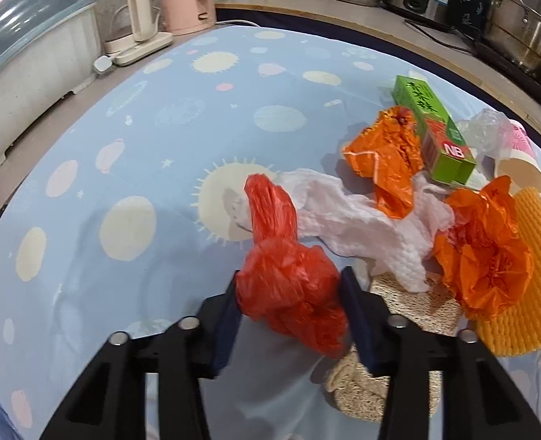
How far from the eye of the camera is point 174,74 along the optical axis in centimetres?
27.0

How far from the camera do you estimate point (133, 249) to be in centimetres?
15.1

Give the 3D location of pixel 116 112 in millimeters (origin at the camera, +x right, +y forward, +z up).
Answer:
(-184, 233, 121)

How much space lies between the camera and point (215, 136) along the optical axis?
20.4 cm

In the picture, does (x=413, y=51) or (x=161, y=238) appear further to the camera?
(x=413, y=51)

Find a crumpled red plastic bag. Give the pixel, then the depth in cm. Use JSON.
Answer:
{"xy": [286, 271], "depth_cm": 10.0}

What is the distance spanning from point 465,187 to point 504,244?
9.5 centimetres

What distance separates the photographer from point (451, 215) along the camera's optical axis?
12.7cm

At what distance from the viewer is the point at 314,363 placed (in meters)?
0.119

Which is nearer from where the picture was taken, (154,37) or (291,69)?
(291,69)

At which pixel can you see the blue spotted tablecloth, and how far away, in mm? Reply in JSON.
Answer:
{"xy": [137, 157], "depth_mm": 194}

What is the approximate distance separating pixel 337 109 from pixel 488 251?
7.53 inches

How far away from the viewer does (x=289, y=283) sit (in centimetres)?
9.8

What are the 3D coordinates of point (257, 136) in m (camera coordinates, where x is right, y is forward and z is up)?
(-0.012, 0.204, 0.071)

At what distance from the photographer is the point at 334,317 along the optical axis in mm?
104

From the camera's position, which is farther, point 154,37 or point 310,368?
point 154,37

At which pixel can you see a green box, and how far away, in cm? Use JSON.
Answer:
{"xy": [433, 128], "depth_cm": 16.3}

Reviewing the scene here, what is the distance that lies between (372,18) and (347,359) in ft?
2.074

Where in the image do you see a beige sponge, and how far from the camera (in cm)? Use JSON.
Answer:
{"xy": [362, 393], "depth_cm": 10.4}

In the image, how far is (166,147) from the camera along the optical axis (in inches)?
7.81

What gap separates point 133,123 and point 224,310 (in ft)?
0.736

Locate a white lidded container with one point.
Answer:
[19, 67]
